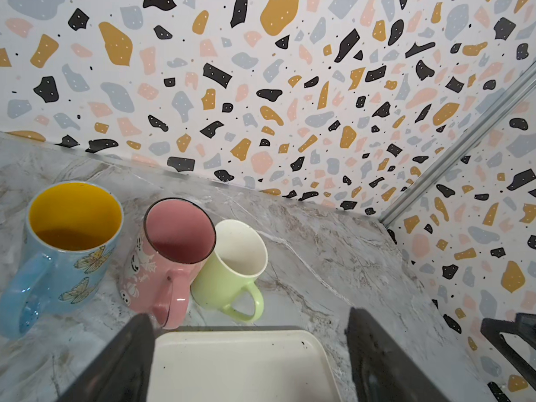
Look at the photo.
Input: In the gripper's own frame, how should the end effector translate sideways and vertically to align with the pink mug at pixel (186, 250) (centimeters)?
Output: 8 cm to the left, then 18 cm down
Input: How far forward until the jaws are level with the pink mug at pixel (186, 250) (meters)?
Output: 0.24 m
